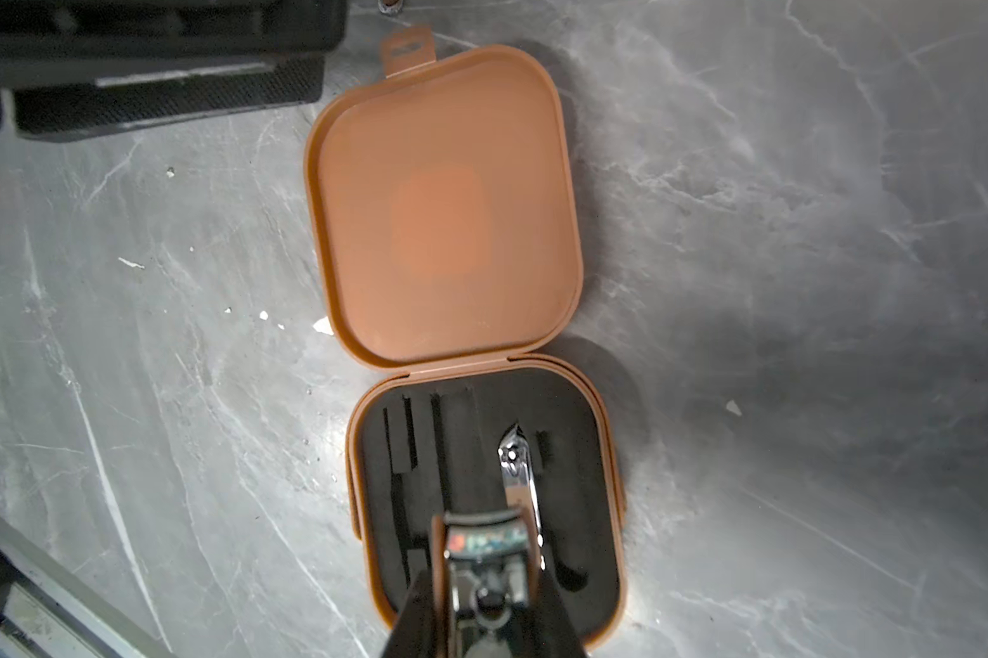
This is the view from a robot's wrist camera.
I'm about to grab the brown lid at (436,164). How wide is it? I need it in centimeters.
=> The span of the brown lid at (436,164) from edge to edge is 10.8 centimeters.
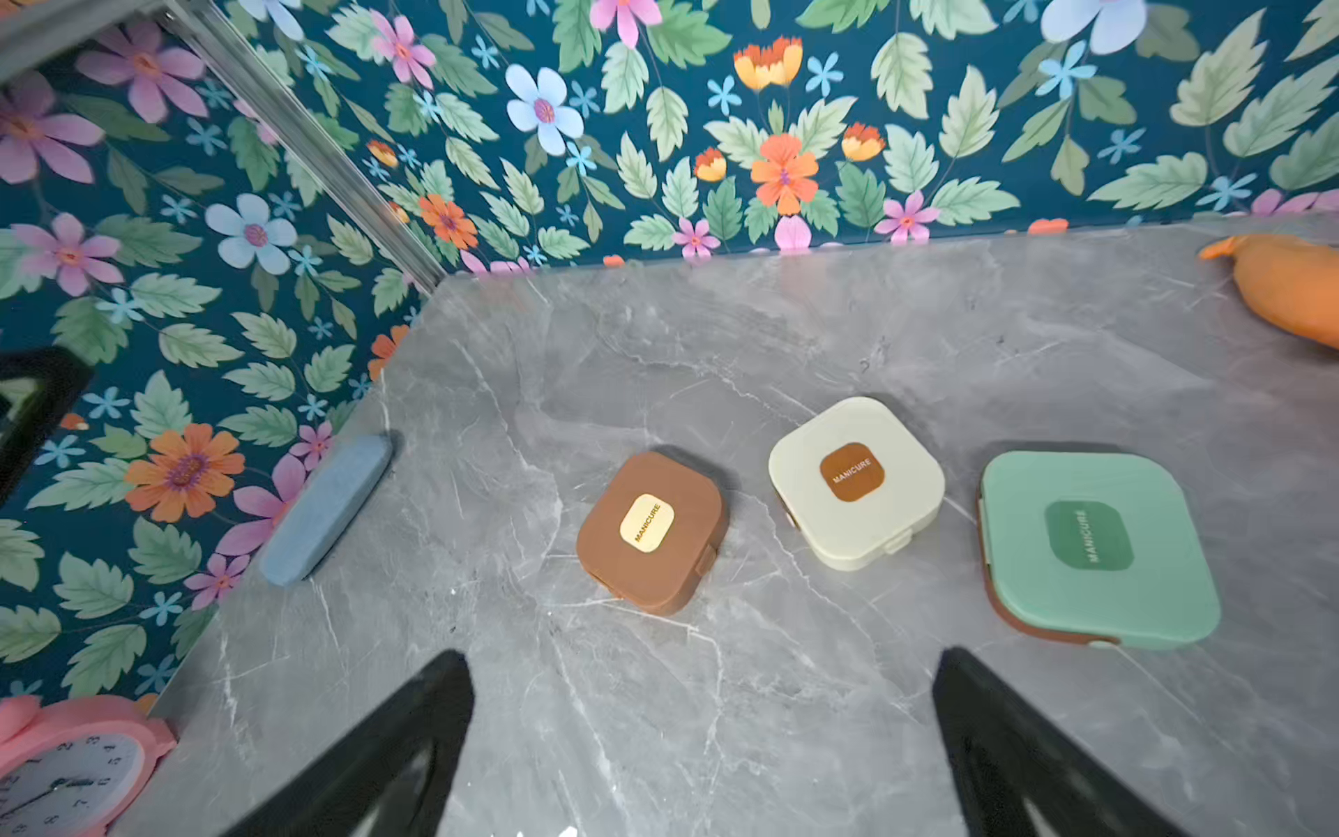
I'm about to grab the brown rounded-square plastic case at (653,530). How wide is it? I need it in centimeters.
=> The span of the brown rounded-square plastic case at (653,530) from edge to edge is 10.9 centimeters.
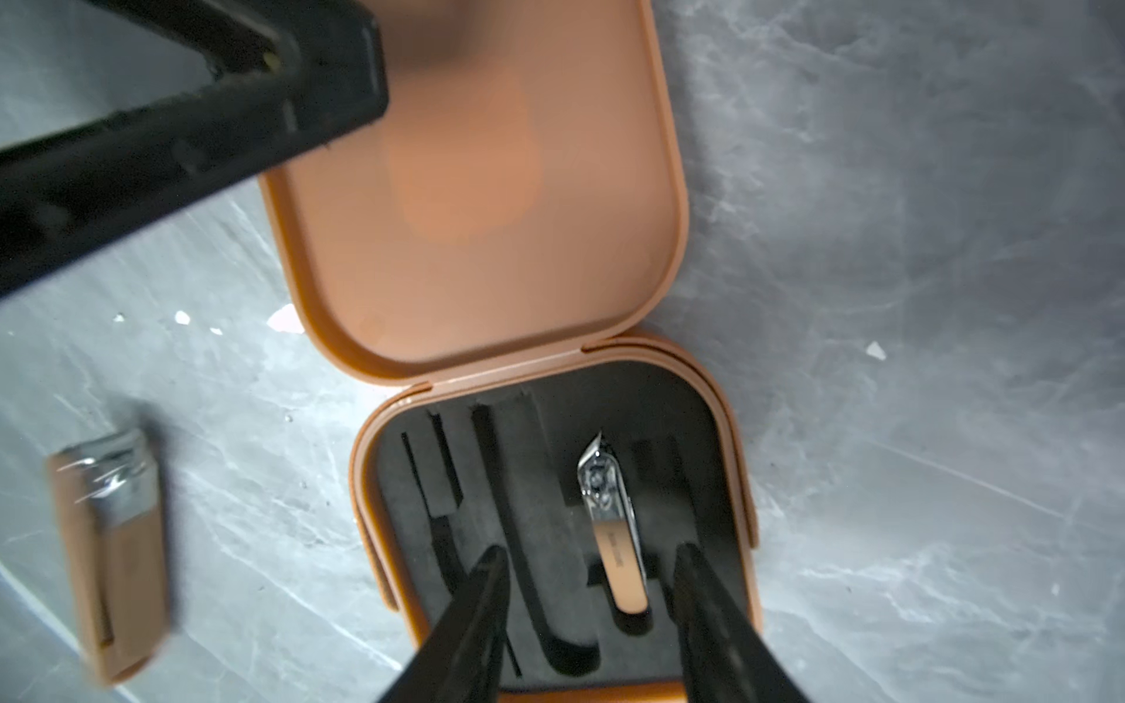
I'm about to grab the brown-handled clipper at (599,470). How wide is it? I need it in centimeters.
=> The span of the brown-handled clipper at (599,470) from edge to edge is 1.2 centimeters.
